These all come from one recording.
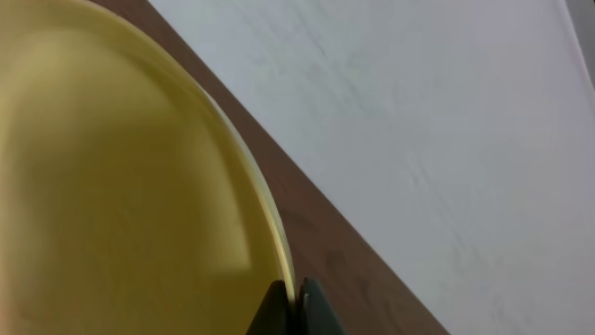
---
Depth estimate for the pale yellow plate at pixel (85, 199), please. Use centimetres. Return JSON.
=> {"answer_cm": 12.2}
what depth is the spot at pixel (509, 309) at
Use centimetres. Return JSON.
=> {"answer_cm": 68.2}
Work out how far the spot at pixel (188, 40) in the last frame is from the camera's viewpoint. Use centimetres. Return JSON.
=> {"answer_cm": 44.4}
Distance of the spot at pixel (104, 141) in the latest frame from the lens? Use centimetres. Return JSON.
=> {"answer_cm": 11.6}
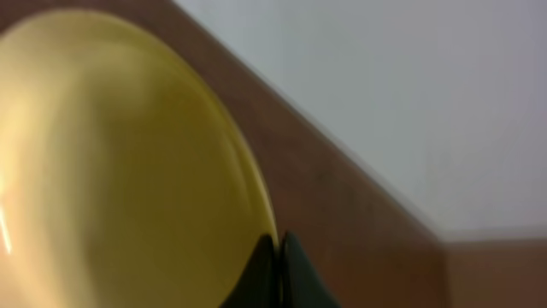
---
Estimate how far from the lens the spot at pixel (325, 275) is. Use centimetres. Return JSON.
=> {"answer_cm": 43.7}
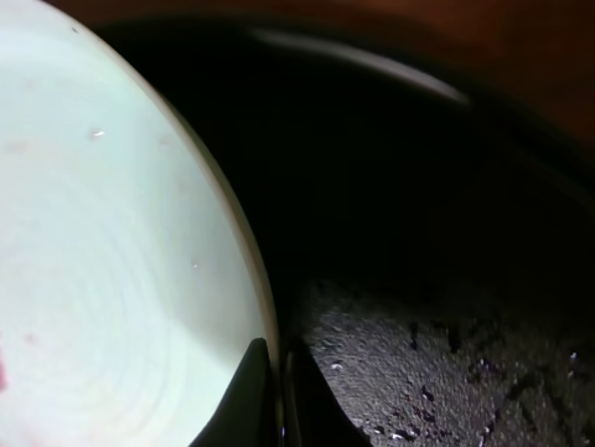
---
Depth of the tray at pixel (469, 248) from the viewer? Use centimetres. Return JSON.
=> {"answer_cm": 11.1}
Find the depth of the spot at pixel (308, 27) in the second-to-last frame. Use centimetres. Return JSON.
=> {"answer_cm": 37.5}
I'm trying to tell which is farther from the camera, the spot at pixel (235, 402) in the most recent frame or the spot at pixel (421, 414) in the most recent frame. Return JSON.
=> {"answer": "spot at pixel (421, 414) in the most recent frame"}
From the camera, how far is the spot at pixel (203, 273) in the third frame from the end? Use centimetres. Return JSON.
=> {"answer_cm": 11.1}
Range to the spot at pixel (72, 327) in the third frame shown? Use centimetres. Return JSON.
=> {"answer_cm": 12.9}
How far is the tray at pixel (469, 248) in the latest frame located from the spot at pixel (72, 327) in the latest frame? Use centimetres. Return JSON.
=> {"answer_cm": 12.6}
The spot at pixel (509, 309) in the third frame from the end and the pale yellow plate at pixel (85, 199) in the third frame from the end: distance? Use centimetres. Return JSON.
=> {"answer_cm": 76.7}
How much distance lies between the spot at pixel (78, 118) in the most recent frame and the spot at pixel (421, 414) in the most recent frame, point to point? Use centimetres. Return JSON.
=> {"answer_cm": 13.3}
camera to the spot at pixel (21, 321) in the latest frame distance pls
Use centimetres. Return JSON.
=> {"answer_cm": 13.4}
